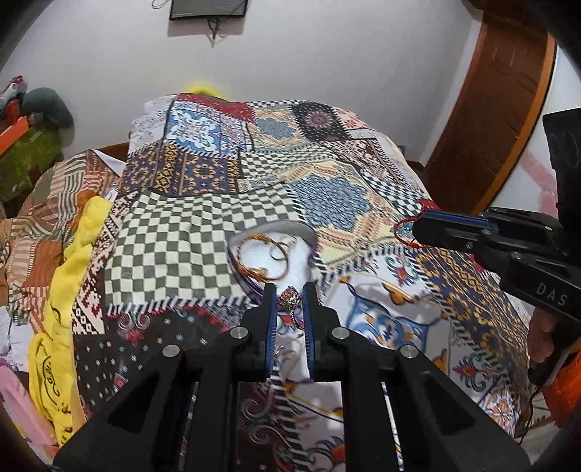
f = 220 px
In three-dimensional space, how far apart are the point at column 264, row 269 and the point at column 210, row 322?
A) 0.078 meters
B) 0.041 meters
A) 0.078 meters
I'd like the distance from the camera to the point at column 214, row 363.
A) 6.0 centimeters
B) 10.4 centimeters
A) 6.0 centimeters
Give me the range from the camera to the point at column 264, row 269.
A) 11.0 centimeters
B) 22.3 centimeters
B) 22.3 centimeters
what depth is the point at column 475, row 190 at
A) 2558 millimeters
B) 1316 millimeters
B) 1316 millimeters
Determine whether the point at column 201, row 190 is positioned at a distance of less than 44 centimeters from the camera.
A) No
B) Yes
B) Yes
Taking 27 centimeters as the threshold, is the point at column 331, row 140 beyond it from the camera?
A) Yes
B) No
A) Yes
